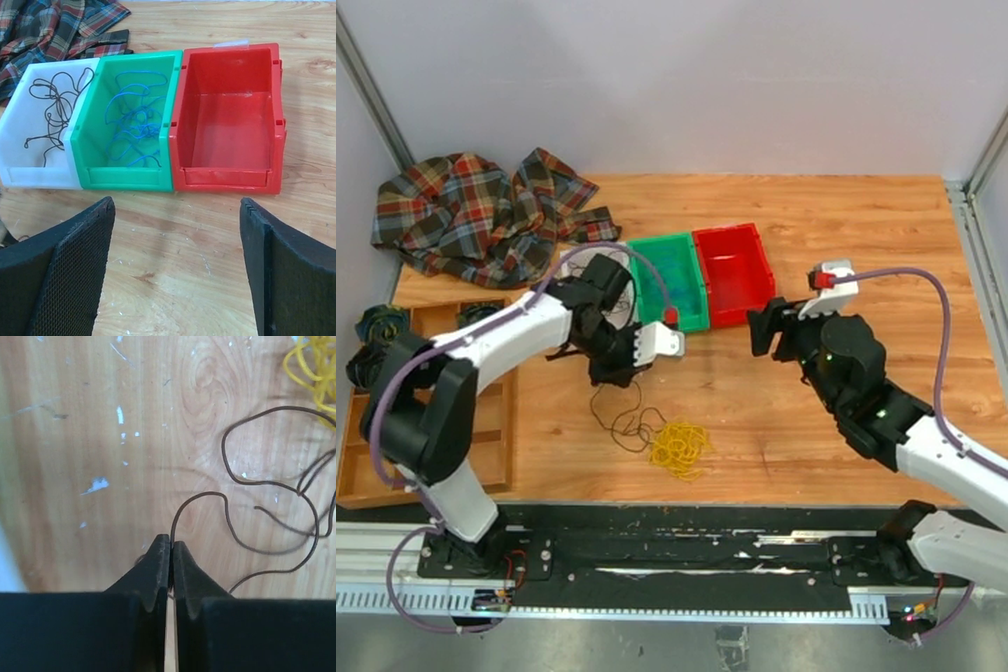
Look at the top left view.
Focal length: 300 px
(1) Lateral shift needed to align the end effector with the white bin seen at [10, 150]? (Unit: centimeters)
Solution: 24cm to the left
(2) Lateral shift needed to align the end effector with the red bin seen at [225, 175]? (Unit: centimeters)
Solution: 4cm to the right
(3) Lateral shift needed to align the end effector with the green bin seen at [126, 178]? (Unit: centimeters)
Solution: 7cm to the left
